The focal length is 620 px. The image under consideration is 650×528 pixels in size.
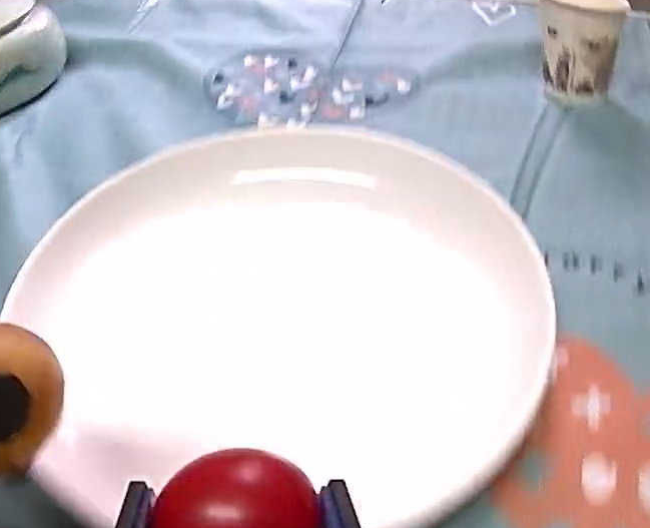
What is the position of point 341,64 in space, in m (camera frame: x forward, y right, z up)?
(0.484, 0.016, 0.162)

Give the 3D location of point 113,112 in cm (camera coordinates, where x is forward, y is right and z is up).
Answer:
(46.1, -16.4, 12.4)

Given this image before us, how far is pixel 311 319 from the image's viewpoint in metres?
0.292

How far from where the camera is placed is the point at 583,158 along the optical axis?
1.252 feet

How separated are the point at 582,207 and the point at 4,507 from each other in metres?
0.349

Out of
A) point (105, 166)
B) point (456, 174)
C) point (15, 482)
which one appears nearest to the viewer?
point (15, 482)

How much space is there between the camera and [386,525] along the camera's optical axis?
0.623 ft

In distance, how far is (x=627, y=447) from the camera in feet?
0.778

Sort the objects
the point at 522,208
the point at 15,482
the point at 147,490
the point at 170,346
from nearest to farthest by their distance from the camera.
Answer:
the point at 147,490 < the point at 15,482 < the point at 170,346 < the point at 522,208

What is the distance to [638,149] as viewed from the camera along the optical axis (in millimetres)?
388

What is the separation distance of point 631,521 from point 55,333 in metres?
0.279

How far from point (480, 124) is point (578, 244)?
12.6 centimetres

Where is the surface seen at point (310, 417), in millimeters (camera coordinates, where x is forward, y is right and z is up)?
(254, -5, -64)

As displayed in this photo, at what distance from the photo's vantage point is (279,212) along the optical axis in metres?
0.346

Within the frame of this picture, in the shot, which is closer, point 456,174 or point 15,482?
point 15,482

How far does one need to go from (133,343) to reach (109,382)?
0.025 meters

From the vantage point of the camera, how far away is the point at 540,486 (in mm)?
230

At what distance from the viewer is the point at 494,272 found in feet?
0.953

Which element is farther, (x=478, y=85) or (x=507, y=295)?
(x=478, y=85)

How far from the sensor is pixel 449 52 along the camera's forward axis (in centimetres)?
48.6

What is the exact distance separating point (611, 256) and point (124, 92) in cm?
38.8

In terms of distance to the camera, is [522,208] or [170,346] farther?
[522,208]

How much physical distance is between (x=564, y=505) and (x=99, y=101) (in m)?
0.445
